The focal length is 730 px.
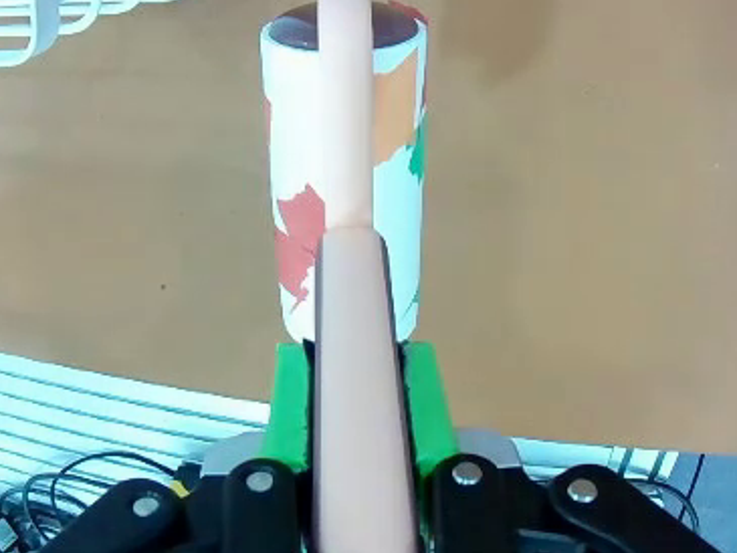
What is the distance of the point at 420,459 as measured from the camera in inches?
4.63

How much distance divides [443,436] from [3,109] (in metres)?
0.382

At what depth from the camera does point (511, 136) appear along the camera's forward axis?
0.355 meters

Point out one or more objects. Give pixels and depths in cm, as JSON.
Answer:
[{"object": "handle", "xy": [360, 390], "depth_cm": 12.5}]

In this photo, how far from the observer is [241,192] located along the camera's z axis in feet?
1.306

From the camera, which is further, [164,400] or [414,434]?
[164,400]

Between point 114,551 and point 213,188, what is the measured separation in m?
0.320

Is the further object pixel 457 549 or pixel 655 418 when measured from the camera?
pixel 655 418

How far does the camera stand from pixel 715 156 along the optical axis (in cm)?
33.9

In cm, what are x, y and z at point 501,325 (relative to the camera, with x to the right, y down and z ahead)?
(7.6, 2.9, 41.3)

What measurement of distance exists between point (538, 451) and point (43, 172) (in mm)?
407

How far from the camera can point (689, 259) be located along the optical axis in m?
0.371

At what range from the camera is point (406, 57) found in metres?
0.173

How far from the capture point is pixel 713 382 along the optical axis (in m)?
0.409

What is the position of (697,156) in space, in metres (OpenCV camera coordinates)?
(0.166, -0.059, 0.341)

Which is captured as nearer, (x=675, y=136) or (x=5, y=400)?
(x=675, y=136)

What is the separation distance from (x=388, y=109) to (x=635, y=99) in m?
0.207

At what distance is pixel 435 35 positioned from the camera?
0.336 meters
